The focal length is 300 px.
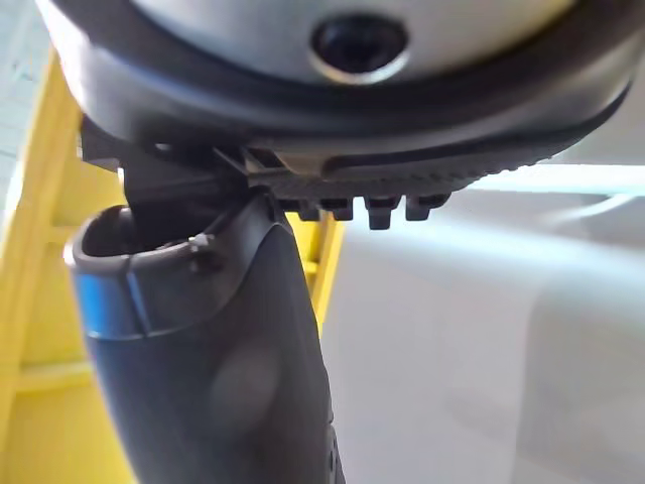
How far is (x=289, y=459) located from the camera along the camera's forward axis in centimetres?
7.1

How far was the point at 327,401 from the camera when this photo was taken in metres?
0.08

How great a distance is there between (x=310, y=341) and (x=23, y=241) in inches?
4.72

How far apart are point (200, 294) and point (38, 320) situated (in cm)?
11.4

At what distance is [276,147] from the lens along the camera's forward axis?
0.06 m

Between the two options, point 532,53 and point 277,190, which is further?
point 277,190

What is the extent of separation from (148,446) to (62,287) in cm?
9.5

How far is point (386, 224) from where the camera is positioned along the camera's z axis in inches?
4.88

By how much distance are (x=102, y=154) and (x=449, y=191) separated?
3.44 inches

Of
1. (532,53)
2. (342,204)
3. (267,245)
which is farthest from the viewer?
(342,204)

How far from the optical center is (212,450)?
62 mm

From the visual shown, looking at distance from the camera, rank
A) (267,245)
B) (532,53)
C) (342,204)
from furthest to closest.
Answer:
(342,204) → (267,245) → (532,53)

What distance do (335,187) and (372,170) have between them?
0.02 m

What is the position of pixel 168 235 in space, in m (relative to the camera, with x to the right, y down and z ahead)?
(-0.036, -0.002, 0.069)

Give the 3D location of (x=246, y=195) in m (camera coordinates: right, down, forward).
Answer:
(-0.018, -0.011, 0.066)

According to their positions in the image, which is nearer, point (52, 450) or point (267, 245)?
point (267, 245)

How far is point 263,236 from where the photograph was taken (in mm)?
68

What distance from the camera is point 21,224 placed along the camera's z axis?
115 millimetres

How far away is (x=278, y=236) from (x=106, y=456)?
0.17m

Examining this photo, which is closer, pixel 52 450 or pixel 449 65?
pixel 449 65

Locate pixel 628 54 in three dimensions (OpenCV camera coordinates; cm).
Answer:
(5.0, -3.2, 4.9)

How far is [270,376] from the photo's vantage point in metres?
0.07

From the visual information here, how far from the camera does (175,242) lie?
0.223 feet
